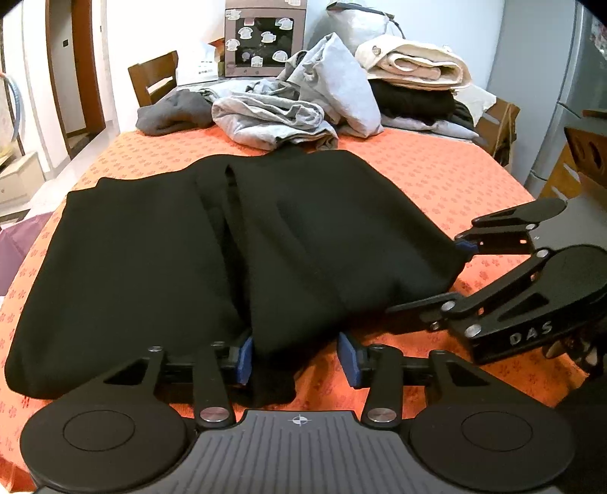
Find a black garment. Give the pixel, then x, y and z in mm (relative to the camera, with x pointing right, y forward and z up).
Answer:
(213, 243), at (-62, 195, 15)

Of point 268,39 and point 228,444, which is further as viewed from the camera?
point 268,39

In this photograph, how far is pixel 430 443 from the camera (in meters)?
0.05

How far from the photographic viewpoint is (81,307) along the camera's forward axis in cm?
15.5

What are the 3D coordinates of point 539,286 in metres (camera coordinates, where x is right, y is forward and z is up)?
(0.108, 0.095, -0.010)

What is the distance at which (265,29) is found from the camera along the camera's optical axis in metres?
0.71

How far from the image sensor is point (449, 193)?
35.6cm

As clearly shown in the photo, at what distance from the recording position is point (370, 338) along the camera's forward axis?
0.631ft

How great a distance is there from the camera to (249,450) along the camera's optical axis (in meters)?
0.05

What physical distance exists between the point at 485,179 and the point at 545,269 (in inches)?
16.10

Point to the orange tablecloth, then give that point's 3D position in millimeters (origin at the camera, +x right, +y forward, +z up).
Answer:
(436,179), at (206, 382, 129)

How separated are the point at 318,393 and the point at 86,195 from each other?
0.28m

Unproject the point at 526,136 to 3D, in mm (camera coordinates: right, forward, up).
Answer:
(1055, 910, 600)

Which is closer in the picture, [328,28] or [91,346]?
[91,346]

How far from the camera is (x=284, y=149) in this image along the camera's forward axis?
14.12 inches

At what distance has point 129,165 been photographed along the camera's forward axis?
0.35 m

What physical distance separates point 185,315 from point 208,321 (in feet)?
0.05

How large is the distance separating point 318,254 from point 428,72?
0.52 meters

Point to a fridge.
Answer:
[569, 95]
